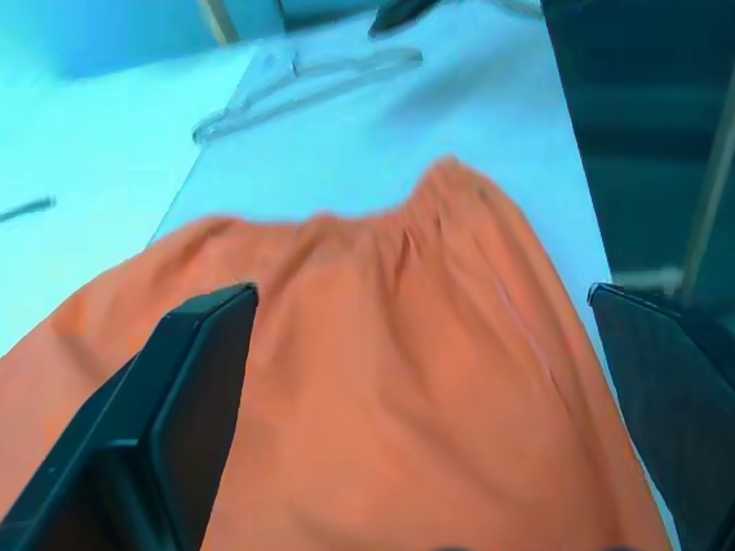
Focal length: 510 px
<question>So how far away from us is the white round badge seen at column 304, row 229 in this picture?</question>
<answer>There isn't a white round badge in this view.</answer>
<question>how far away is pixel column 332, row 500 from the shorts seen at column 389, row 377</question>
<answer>The distance from the shorts seen at column 389, row 377 to pixel column 332, row 500 is 0.065 m.</answer>
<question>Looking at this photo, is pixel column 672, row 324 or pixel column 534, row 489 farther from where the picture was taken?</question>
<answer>In terms of distance to the camera, between pixel column 672, row 324 and pixel column 534, row 489 the larger belongs to pixel column 534, row 489.</answer>
